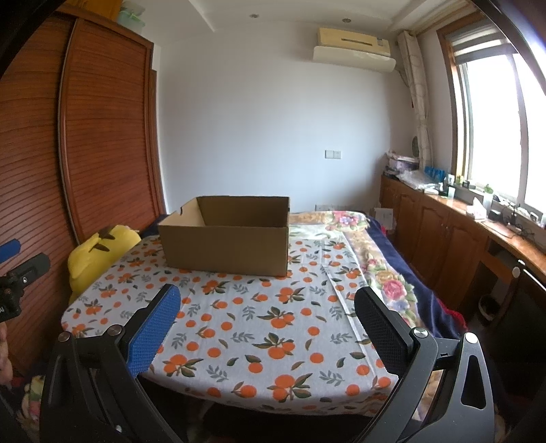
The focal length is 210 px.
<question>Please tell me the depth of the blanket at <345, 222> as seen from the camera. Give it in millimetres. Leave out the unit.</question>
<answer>1384</answer>
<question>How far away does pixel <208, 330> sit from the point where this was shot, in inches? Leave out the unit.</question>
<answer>12.6</answer>
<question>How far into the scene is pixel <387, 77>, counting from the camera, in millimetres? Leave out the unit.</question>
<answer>1618</answer>
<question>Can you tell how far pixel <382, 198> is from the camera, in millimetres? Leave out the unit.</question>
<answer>2093</answer>
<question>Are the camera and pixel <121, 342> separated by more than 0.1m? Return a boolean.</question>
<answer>false</answer>
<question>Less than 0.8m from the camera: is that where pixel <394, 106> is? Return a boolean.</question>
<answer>false</answer>
